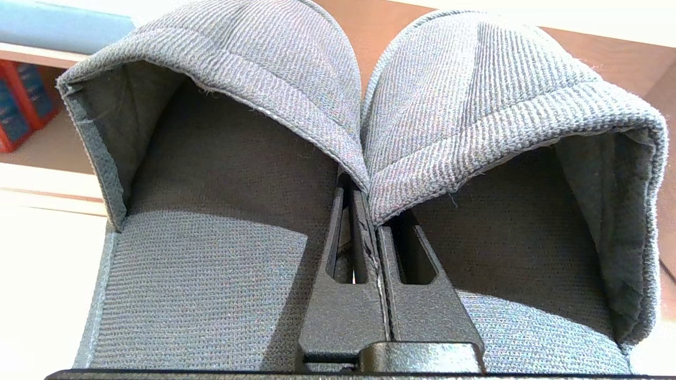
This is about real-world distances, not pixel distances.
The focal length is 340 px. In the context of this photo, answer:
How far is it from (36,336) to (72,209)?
0.320m

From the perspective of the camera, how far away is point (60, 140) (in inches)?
36.29

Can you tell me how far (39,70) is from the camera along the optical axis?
921 mm

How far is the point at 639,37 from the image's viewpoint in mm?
519

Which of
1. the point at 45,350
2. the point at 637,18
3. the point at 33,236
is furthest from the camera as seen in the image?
the point at 33,236

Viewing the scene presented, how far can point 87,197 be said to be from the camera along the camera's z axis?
81.3 centimetres

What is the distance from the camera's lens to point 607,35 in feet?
1.699

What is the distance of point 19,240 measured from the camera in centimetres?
78.3

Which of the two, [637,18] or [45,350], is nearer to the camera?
[637,18]

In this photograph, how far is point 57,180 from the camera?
82.9 cm

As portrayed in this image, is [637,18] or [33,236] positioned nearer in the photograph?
[637,18]

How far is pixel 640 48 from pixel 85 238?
1.167 metres

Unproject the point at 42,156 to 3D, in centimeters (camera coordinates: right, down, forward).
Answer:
(-77.1, -8.7, 87.5)

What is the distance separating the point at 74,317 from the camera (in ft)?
2.233

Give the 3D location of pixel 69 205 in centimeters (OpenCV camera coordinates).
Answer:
(-66.8, 3.8, 83.5)

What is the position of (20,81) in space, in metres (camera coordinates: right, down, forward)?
(-0.822, -0.279, 0.872)

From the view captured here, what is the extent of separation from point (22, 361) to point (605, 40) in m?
1.133

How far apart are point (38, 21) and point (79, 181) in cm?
40.6

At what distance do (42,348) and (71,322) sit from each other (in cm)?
5.6

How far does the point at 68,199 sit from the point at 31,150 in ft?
0.681

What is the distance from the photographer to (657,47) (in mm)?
535

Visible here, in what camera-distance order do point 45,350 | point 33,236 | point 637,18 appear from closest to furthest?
point 637,18
point 45,350
point 33,236

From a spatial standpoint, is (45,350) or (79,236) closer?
(45,350)
